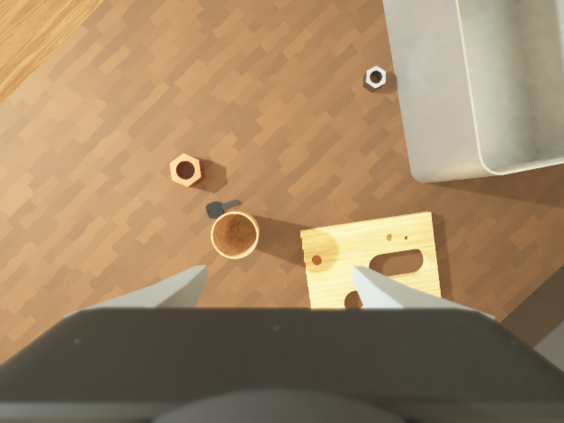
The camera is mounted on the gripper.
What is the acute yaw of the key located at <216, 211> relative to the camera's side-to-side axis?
19 deg
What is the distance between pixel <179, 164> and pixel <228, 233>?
11 cm
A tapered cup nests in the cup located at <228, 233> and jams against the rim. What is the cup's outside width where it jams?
5 cm
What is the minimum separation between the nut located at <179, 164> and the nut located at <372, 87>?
25 cm
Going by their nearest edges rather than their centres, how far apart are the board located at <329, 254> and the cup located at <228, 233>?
6 cm
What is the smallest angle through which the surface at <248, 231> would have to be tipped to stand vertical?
90 deg
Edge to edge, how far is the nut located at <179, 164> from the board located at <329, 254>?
15 cm
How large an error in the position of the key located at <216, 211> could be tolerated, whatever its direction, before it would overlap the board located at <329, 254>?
10 cm
